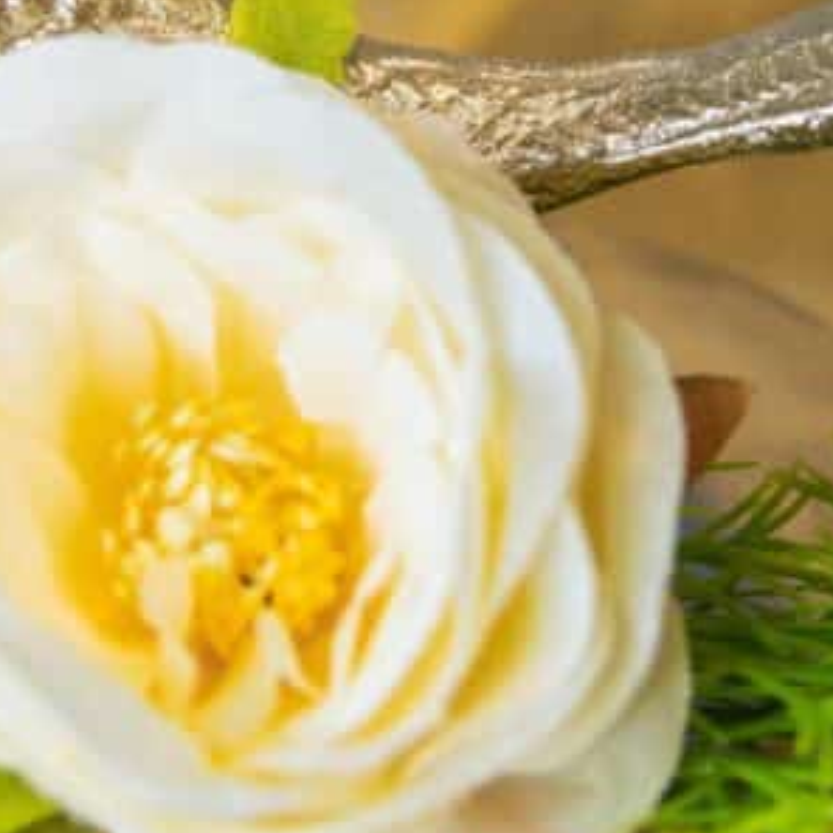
[INFO] estimated depth of the white rose: 24 centimeters
[INFO] real distance the metal bird figurine located at (496, 102) to the yellow rose center located at (229, 524): 6 centimeters
[INFO] direct distance pixel (325, 519)–pixel (626, 716): 2 centimeters
